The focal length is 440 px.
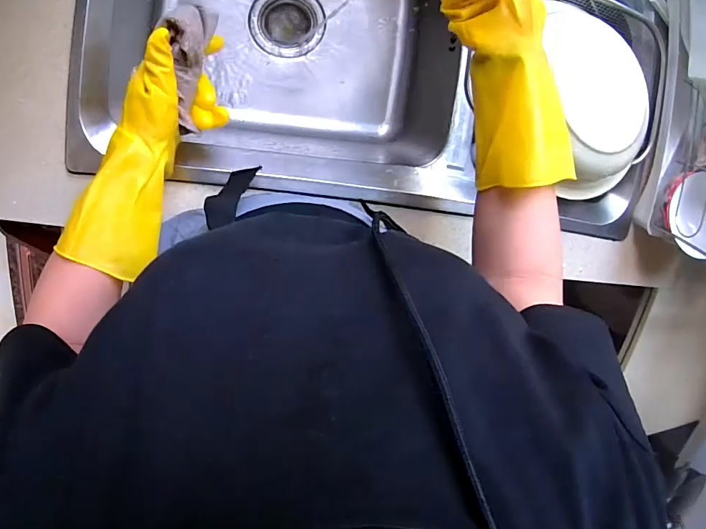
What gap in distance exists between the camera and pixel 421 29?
1.930 ft

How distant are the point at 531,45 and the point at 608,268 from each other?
0.428 m

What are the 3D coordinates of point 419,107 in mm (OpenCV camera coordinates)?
(107, -233, 635)

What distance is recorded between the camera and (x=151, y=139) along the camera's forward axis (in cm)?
34.2

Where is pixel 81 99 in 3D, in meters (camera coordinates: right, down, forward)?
(-0.284, -0.177, 0.382)

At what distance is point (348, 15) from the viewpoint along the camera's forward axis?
23.29 inches

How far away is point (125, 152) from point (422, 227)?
1.089 ft

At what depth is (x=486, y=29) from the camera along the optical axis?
0.333 meters

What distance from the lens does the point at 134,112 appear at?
336 mm

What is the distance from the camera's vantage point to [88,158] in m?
0.411

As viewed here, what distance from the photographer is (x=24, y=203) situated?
420 mm

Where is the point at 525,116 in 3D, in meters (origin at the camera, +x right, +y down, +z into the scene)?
(0.144, -0.114, 0.322)

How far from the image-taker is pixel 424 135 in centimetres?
64.8

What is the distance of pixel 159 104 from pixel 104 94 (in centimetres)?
13.3

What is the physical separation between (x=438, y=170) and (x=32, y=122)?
485mm

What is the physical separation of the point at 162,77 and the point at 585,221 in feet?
1.814

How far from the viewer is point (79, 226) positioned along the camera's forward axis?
1.036ft
